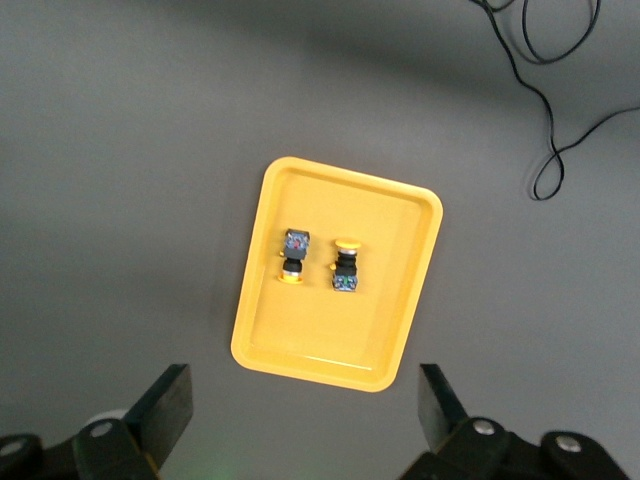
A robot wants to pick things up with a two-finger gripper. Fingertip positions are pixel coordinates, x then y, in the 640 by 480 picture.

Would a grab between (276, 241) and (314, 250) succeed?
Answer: Yes

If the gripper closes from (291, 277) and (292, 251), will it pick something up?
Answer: No

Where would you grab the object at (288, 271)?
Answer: [[275, 251], [311, 257]]

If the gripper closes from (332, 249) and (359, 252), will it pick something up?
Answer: Yes

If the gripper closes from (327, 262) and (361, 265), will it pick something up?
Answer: Yes

